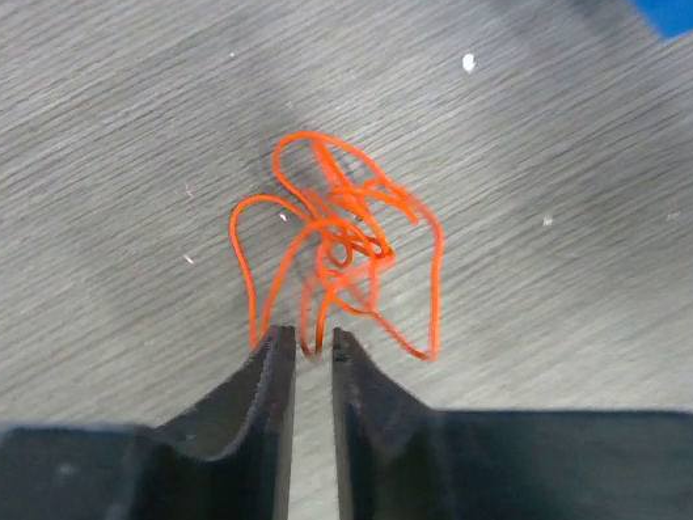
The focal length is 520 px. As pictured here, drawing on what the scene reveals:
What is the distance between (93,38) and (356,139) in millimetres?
87

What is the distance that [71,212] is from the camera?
0.531 ft

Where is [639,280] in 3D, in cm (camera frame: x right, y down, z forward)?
(11.0, 0.8, 19.7)

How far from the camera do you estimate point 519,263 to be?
189mm

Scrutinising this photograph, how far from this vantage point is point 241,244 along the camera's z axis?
0.564 feet

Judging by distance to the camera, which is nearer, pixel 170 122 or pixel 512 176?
pixel 170 122

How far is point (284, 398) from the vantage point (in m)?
0.101

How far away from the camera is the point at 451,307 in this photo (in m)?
0.187

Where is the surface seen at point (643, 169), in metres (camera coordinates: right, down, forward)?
(0.107, -0.033, 0.191)

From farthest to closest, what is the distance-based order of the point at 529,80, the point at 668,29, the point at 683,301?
the point at 683,301 → the point at 529,80 → the point at 668,29

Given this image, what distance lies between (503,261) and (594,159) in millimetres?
48

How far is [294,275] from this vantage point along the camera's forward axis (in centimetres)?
17.6

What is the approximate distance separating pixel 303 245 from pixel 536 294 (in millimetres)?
88

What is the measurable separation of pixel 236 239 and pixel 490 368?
0.105 meters

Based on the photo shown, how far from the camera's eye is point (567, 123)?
18.3 centimetres

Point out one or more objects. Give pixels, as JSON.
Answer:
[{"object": "cable", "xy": [341, 239]}]

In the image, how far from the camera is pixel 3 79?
153mm

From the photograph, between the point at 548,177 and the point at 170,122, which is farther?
the point at 548,177
